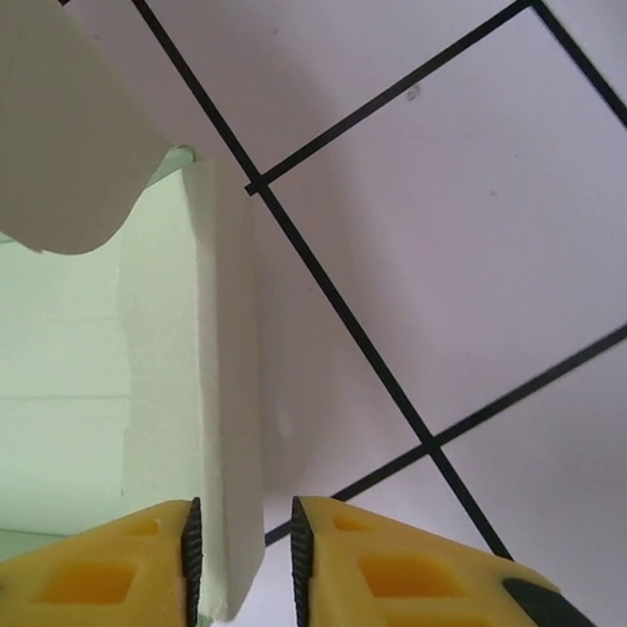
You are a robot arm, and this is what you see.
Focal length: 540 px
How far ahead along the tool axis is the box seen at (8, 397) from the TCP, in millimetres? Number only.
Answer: 90
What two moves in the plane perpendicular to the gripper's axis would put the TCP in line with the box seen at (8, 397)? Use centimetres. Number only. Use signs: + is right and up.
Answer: (-8, -3)
